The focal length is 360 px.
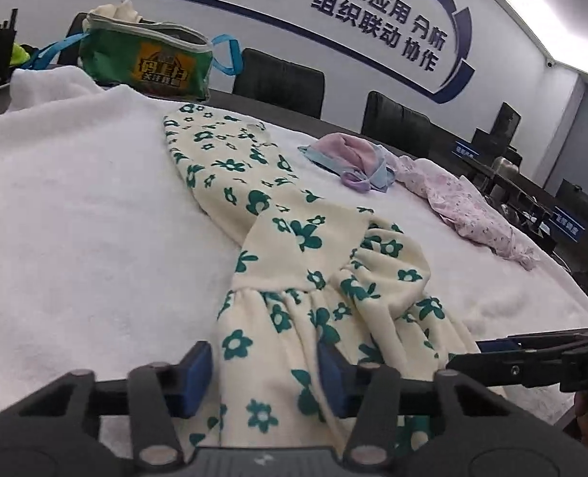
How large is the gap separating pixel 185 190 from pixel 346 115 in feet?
9.860

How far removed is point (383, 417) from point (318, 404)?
60 mm

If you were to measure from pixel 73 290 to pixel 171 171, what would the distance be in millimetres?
209

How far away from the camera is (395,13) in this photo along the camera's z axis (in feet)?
8.620

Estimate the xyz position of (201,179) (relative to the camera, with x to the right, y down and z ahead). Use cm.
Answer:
(-8.1, -5.3, 30.8)

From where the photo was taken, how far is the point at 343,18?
254.6cm

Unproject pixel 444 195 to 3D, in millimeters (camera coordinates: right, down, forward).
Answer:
(308, -91, 686)

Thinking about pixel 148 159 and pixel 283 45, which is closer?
pixel 148 159

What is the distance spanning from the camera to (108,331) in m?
0.153

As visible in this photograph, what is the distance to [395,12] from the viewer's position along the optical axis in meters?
2.623

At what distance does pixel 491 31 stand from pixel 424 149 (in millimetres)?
2371

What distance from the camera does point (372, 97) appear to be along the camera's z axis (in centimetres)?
185.0

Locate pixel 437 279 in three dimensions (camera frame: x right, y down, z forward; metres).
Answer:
(0.157, 0.043, 0.369)

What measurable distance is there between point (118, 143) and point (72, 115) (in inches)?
3.04

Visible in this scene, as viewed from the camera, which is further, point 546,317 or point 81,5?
point 81,5

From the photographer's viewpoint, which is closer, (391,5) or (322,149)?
(322,149)

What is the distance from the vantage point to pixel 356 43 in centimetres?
271.0

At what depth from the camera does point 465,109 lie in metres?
3.416

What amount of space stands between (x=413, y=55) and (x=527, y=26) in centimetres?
175.1

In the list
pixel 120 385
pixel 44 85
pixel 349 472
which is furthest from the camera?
pixel 44 85

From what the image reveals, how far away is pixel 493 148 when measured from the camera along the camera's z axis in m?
2.822

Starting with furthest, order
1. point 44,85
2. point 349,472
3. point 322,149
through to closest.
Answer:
point 322,149
point 44,85
point 349,472

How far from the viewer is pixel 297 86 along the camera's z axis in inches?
70.49
